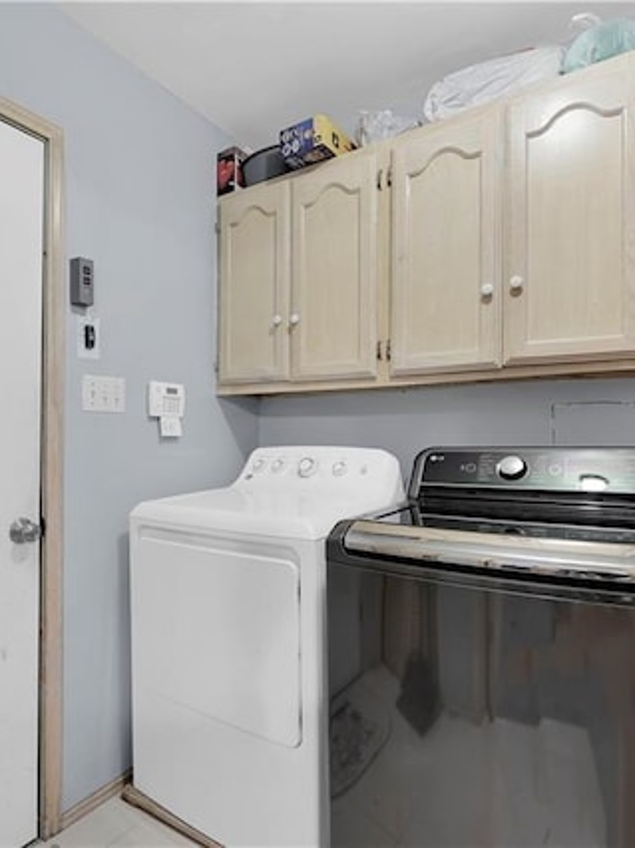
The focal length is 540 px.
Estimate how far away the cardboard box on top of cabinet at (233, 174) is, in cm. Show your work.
Endpoints: (232, 146), (229, 192)
True size ~ 18.9 cm
Size in pixels = sqrt((232 - 229)**2 + (192 - 146)**2) = 46 px
Distance = focal length * true size / size in pixels = 540 * 18.9 / 46 = 221.9 cm
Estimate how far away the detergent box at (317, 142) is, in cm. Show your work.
Endpoints: (283, 159), (349, 137)
True size ~ 24.4 cm
Size in pixels = sqrt((349 - 283)**2 + (159 - 137)**2) = 70 px
Distance = focal length * true size / size in pixels = 540 * 24.4 / 70 = 188.2 cm
